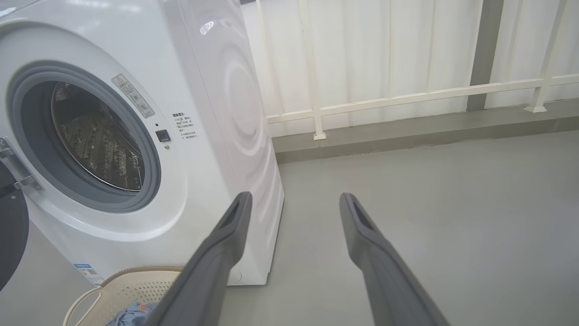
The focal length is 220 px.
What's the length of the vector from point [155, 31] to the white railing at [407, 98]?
121.7 centimeters
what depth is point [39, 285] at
79.7 centimeters
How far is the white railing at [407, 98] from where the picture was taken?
117.8 centimeters
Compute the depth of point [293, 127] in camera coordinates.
141.1 centimeters
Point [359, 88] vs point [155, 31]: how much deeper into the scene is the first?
90.5 centimeters
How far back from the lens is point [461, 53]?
106.1 centimeters
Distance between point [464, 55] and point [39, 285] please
210.9 centimeters
